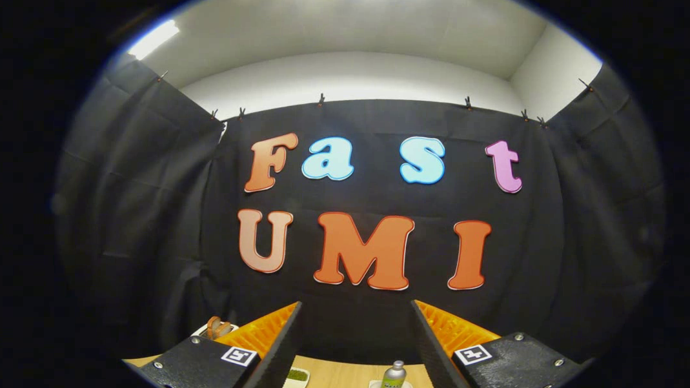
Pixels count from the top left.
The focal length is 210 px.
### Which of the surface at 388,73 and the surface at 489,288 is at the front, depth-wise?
the surface at 489,288

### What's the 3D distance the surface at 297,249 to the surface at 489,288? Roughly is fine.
about 775 mm

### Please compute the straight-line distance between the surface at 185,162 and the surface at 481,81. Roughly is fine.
about 2078 mm

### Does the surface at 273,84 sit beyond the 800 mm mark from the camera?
yep

